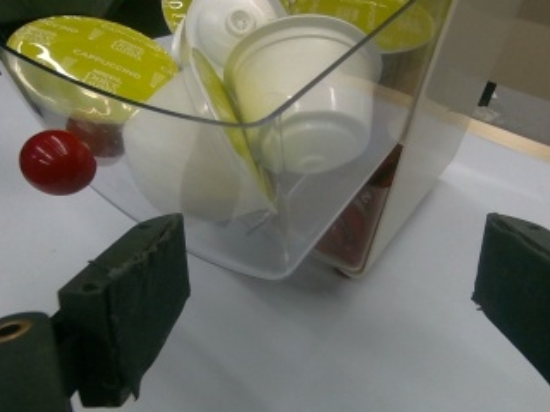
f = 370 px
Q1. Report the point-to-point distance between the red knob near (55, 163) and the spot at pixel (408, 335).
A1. 17.9 cm

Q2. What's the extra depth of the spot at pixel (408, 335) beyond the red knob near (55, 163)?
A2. 9.7 cm

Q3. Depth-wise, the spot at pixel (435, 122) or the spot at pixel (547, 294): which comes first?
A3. the spot at pixel (547, 294)

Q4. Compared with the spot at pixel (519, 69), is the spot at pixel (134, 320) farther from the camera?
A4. no

